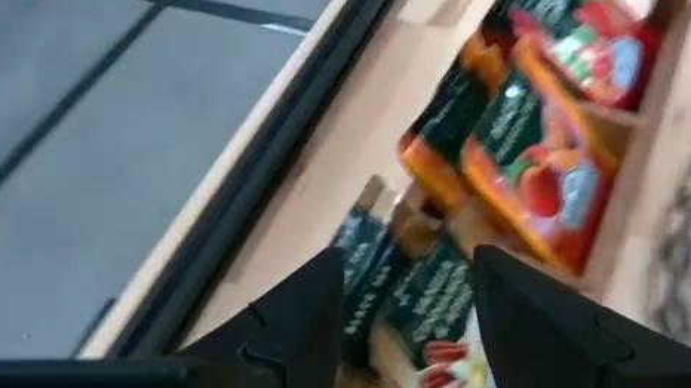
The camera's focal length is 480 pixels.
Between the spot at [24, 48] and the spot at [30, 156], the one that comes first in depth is the spot at [30, 156].
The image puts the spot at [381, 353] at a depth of 0.14 meters.
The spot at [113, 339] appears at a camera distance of 0.22 meters.
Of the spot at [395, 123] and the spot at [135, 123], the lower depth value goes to the spot at [395, 123].
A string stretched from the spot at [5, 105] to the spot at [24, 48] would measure 0.30 meters.
